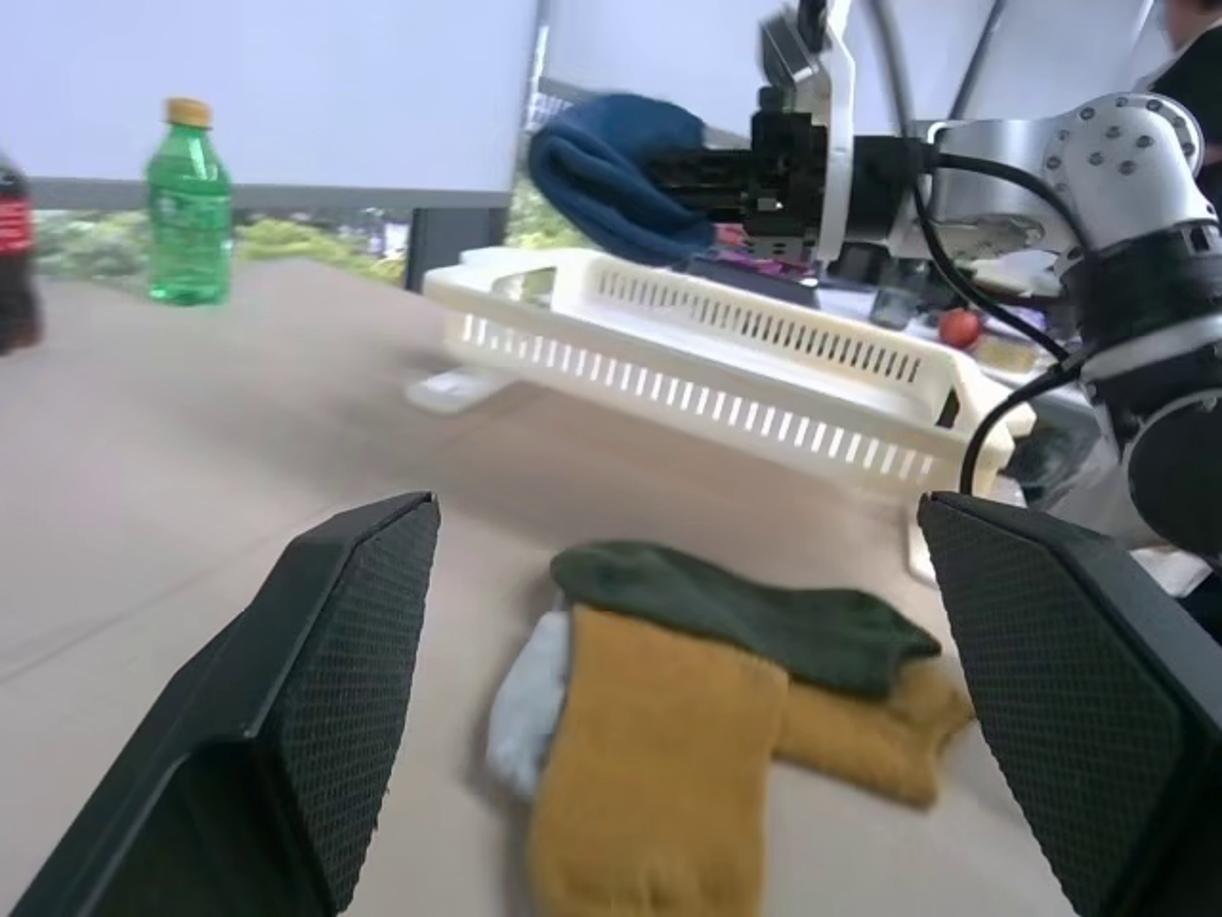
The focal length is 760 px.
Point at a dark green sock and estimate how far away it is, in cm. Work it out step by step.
Pixel: (837, 639)
Opposite edges: (552, 560), (913, 658)
Span in the image = √((913 − 552)² + (658 − 560)²) = 374 px
Physical span ≈ 17.1 cm
Depth = focal length × physical span ÷ span in the image = 760 × 17.1 ÷ 374 = 34.7 cm
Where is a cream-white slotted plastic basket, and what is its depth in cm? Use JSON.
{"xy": [863, 405], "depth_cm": 36.1}
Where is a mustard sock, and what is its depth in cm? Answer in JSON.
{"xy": [646, 826], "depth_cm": 22.2}
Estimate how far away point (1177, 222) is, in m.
0.292
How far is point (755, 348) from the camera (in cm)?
63.4
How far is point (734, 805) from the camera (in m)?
0.242
